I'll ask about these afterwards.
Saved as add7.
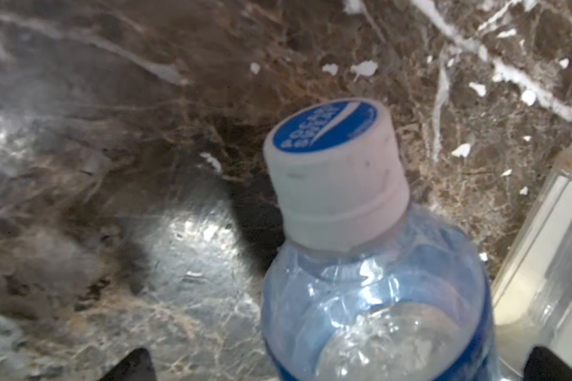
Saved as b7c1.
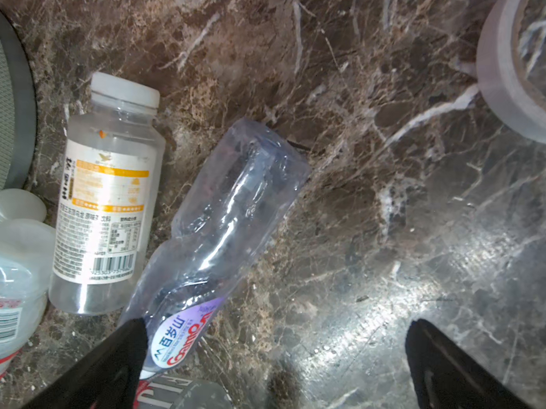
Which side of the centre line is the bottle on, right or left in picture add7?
Right

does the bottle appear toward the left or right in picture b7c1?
Left

